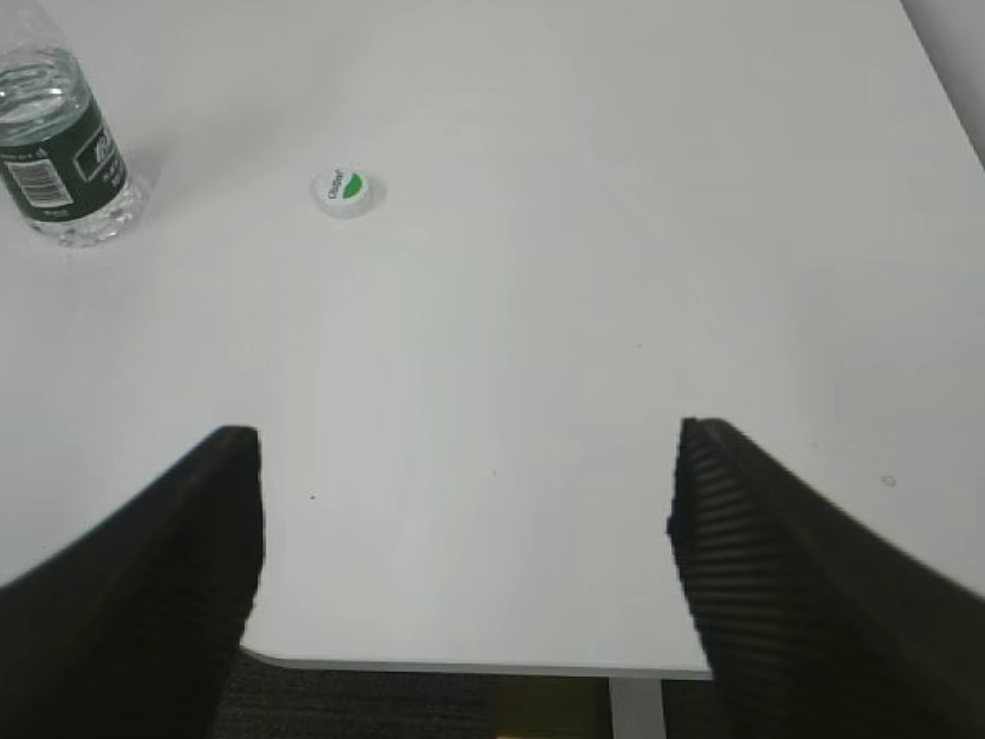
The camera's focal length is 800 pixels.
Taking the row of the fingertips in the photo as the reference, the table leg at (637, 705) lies below it.
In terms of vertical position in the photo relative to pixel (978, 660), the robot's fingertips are further up.
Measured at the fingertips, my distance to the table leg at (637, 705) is 13 in.
